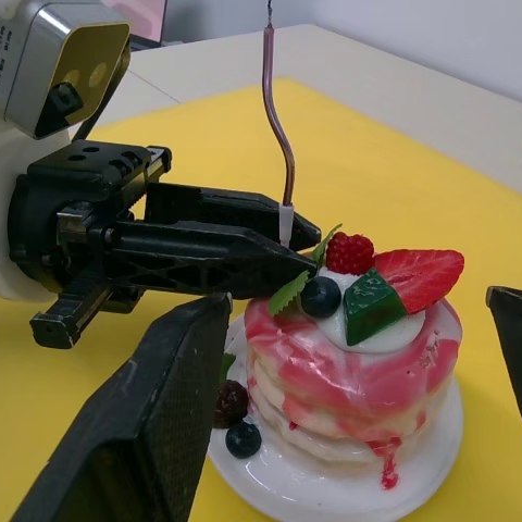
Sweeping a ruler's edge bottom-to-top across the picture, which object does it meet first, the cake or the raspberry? the cake
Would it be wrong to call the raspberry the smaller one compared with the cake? no
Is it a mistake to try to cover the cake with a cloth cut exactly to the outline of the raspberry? yes
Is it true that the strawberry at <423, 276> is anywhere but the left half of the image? yes
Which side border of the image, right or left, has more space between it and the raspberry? left
